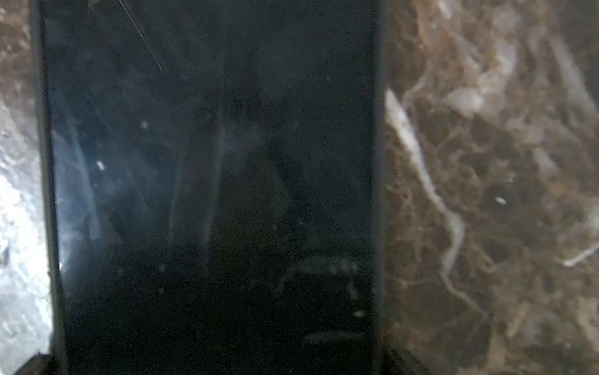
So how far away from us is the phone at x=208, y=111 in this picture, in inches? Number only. 3.1
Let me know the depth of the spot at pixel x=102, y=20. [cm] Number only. 7.1
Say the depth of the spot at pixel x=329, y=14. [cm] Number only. 8.0
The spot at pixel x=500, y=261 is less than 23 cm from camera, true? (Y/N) Y
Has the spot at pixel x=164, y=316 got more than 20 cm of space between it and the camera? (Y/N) N
